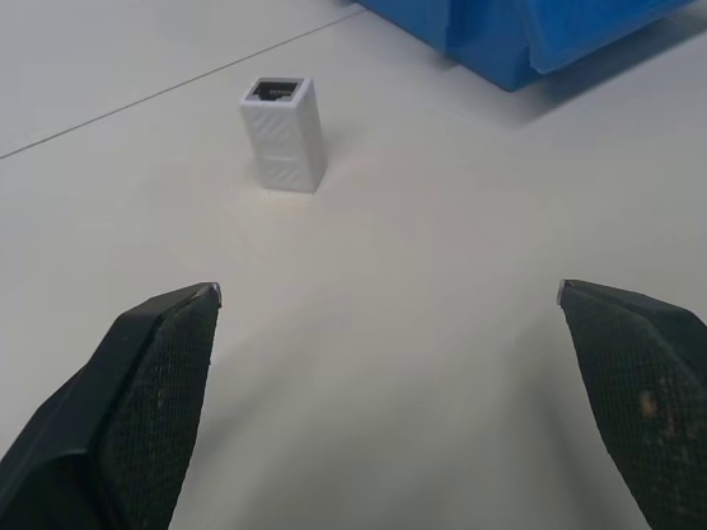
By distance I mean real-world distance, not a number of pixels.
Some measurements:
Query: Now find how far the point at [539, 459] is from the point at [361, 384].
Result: 4.1 cm
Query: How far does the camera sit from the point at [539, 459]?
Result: 10.1 cm
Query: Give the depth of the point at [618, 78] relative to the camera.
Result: 20.3 cm
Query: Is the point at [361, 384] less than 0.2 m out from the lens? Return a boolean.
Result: True
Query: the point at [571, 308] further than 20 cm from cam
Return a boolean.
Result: False
